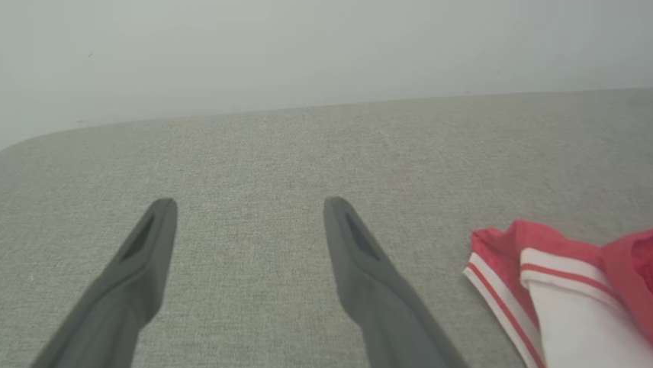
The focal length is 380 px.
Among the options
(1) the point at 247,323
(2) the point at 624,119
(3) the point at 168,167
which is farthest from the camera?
(2) the point at 624,119

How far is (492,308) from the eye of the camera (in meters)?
0.201

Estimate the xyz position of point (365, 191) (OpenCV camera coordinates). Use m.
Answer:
(0.028, 0.005, 0.286)

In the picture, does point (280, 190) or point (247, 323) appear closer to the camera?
point (247, 323)

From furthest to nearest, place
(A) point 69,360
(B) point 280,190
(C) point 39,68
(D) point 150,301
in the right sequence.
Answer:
1. (C) point 39,68
2. (B) point 280,190
3. (D) point 150,301
4. (A) point 69,360

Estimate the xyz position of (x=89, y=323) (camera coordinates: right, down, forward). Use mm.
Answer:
(-43, 26, 62)

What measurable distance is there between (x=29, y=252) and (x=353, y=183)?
0.245 meters

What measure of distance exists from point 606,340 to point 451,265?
0.077m

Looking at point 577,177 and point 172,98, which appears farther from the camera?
point 172,98

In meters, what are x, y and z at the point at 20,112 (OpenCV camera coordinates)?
(-0.540, -0.128, 0.577)

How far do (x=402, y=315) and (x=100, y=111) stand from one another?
0.671 meters

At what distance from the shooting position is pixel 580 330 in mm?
171

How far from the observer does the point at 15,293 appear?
0.208 metres

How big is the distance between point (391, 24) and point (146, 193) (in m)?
0.426

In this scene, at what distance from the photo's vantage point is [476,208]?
0.882 ft

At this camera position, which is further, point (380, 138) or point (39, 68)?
point (39, 68)

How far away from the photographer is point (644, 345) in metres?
0.166

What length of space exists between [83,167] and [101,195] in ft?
0.229

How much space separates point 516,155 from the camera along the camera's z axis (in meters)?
0.322

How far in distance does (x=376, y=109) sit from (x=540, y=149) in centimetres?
15.9

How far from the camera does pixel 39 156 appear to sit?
0.363 metres

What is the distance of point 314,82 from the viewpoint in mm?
587

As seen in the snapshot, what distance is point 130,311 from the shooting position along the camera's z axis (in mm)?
71
